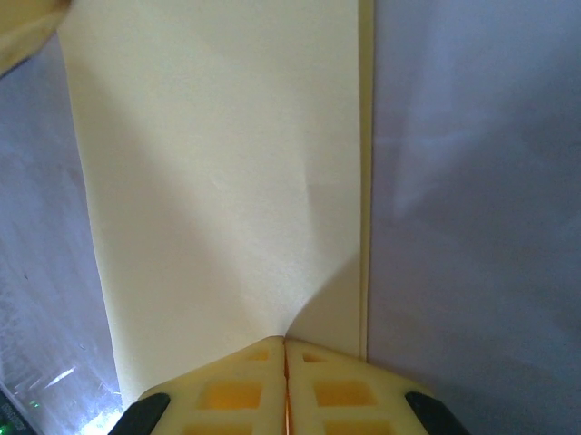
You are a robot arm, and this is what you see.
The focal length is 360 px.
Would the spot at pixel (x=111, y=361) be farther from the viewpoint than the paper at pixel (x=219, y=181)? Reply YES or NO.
YES
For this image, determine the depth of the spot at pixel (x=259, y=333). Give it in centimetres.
Maybe 9.3cm.
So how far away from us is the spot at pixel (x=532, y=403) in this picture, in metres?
Around 0.059m.
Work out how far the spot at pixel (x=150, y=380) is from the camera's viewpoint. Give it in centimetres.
I'd say 14.4cm.
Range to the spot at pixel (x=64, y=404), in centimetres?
Estimated at 24.5cm.
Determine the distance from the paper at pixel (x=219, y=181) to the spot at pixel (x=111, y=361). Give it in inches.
Around 5.1in.
